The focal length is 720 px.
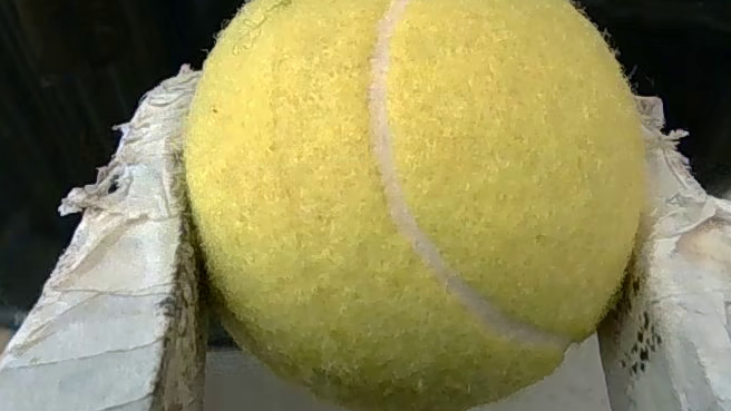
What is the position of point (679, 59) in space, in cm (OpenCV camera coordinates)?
(18.0, -8.5, 41.6)

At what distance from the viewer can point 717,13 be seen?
43.8 cm

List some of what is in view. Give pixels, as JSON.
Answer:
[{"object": "fuzzy yellow-green tennis ball", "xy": [413, 174]}]

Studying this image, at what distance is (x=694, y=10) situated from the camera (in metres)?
0.439

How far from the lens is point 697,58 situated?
16.38 inches

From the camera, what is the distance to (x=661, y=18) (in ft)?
1.430

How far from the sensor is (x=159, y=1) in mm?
446

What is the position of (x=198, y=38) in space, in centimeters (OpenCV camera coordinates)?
(-10.2, -10.2, 42.6)

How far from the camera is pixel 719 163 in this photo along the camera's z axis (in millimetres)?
374

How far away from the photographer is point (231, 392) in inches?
29.30

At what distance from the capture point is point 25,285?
0.327 meters
